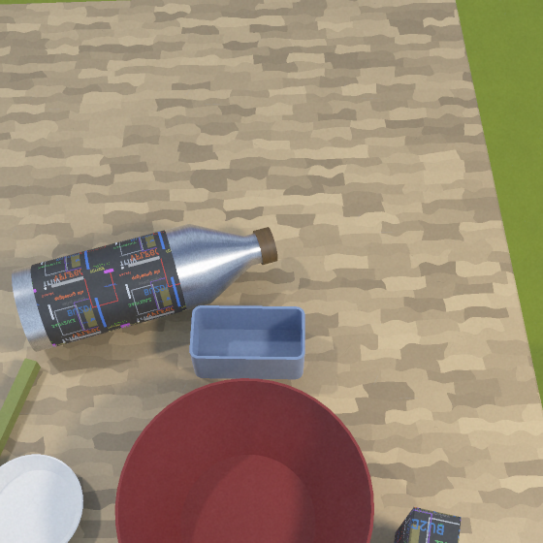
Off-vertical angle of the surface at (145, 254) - 87 degrees
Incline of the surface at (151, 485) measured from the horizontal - 63 degrees
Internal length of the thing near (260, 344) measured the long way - 8.5 centimeters
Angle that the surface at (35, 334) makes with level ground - 64 degrees
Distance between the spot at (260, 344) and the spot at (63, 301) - 16.3 centimeters
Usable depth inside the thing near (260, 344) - 4.1 centimeters
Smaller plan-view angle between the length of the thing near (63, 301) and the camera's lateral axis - 17 degrees
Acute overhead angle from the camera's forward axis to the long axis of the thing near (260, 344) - 89 degrees
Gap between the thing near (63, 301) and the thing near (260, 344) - 0.7 centimeters
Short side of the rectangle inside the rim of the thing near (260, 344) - 4.1 centimeters
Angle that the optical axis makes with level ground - 61 degrees
